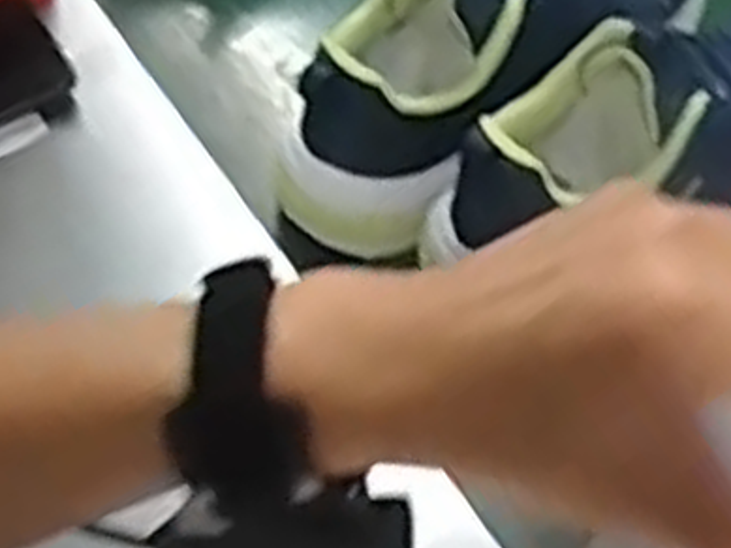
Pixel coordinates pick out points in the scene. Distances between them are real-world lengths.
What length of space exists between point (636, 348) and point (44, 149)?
436mm

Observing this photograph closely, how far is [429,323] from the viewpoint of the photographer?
0.363 metres

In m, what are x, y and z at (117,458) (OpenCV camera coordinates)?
(-0.064, 0.047, 0.369)

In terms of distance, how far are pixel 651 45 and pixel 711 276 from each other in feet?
0.937

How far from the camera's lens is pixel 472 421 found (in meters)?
0.352

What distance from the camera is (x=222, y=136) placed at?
0.741 m

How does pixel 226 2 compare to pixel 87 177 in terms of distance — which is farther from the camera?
pixel 226 2

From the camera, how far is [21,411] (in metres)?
0.360

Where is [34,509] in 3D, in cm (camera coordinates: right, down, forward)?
(-8.8, 6.3, 38.0)

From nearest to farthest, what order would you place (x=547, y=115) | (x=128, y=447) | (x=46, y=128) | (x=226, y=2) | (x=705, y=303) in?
(x=705, y=303) < (x=128, y=447) < (x=547, y=115) < (x=46, y=128) < (x=226, y=2)

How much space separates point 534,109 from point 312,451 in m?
0.306

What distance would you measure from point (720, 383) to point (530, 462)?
0.048 meters

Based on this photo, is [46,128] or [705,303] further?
[46,128]

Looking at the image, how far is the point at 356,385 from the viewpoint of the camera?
1.179 ft

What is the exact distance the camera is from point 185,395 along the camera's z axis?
36.4cm

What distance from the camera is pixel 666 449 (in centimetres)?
34.0

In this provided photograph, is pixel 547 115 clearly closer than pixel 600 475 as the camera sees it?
No

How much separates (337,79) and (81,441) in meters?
0.289

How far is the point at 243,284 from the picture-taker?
39.9 cm

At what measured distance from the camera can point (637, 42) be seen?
23.83 inches

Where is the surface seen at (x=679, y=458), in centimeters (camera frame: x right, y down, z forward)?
(7.2, 4.3, 33.9)

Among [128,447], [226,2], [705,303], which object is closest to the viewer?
[705,303]

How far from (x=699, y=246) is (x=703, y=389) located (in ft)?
0.111
